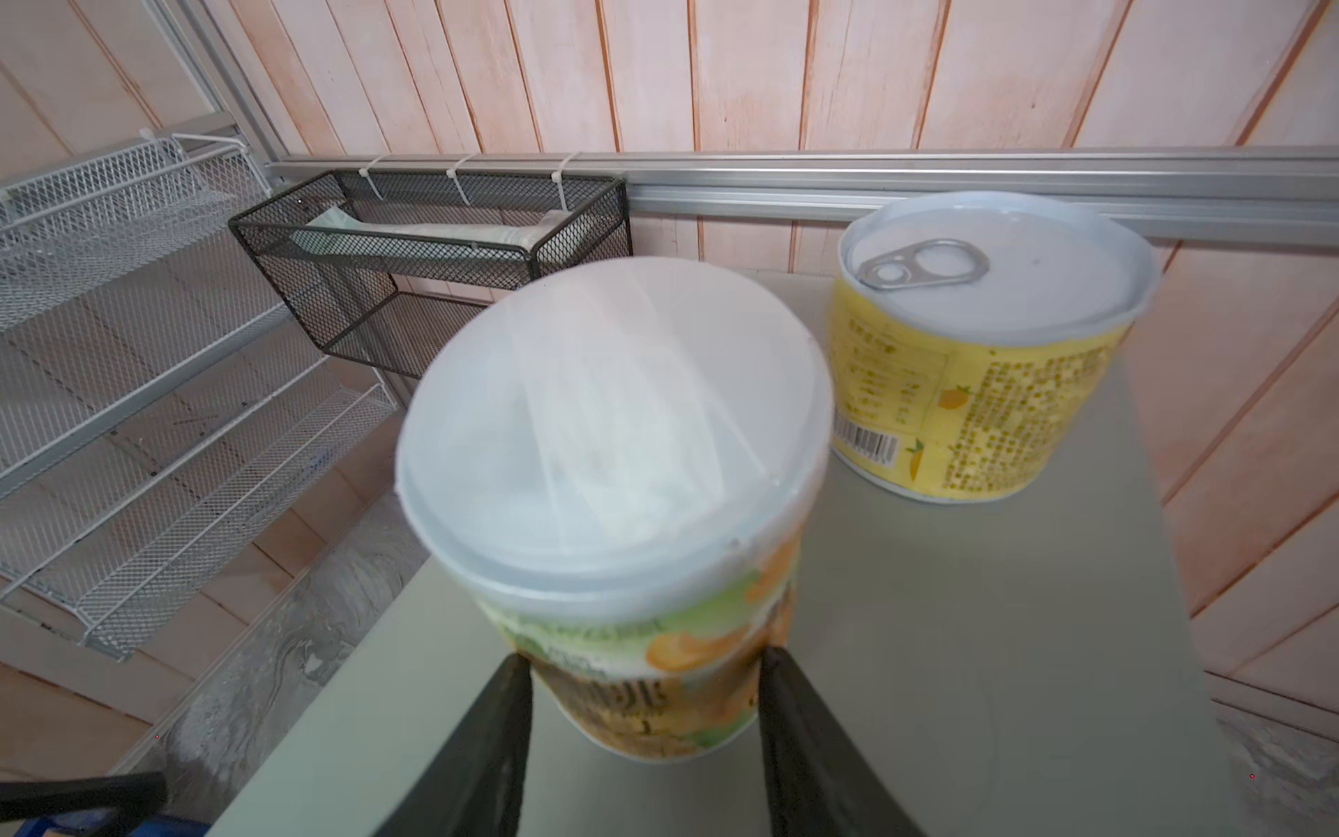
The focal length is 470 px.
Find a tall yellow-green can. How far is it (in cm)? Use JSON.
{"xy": [992, 294], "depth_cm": 12.2}
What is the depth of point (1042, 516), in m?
0.142
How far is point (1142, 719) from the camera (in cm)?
10.6
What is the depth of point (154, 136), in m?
0.432
